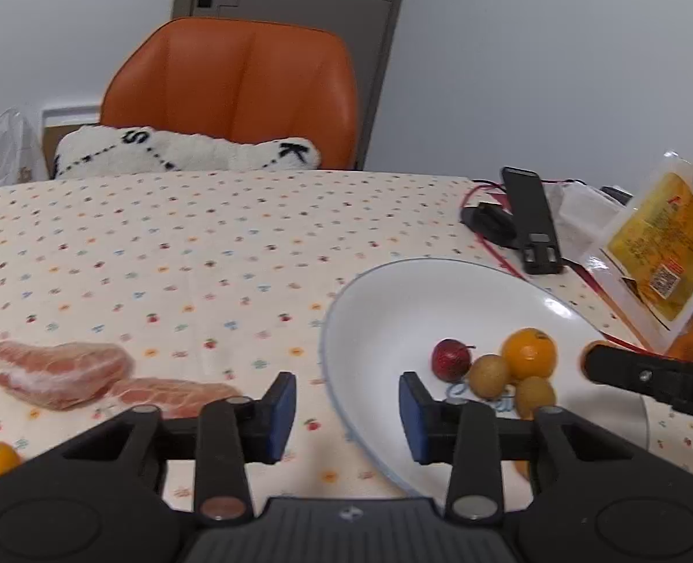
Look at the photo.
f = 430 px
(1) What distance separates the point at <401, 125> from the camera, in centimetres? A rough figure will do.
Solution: 158 cm
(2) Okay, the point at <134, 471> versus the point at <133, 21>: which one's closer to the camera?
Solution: the point at <134, 471>
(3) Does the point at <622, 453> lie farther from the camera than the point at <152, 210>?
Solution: no
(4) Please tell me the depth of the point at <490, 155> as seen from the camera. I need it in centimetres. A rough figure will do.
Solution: 118 cm
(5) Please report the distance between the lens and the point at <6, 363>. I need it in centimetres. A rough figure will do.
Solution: 18 cm
